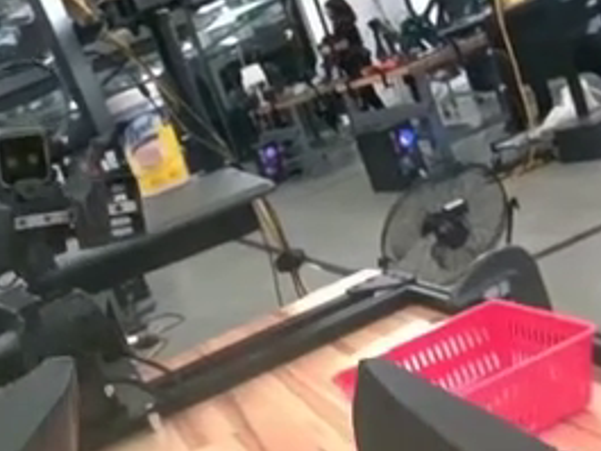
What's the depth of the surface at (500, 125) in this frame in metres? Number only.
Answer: 5.59
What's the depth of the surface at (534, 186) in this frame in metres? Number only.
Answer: 4.53
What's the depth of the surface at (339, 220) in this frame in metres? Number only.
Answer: 5.28
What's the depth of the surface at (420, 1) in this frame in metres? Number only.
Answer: 5.77
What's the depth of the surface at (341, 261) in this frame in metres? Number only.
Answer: 4.26
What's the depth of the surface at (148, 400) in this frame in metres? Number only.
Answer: 0.74
